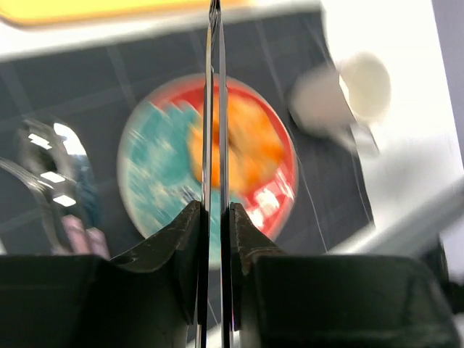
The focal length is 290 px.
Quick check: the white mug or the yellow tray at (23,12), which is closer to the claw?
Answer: The white mug.
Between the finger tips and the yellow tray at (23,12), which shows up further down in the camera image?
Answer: The finger tips.
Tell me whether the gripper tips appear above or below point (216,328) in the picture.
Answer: Above.
